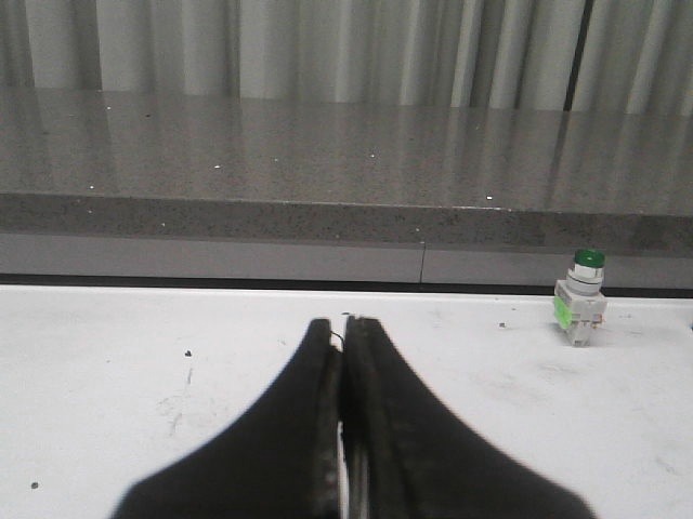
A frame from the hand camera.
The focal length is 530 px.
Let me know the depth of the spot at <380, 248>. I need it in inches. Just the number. 20.9
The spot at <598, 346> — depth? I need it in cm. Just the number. 47.0
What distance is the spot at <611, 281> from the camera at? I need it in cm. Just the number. 55.8
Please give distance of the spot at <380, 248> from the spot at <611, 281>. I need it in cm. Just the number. 24.6
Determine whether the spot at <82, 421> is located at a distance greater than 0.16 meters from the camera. Yes
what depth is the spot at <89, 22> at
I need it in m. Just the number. 1.040
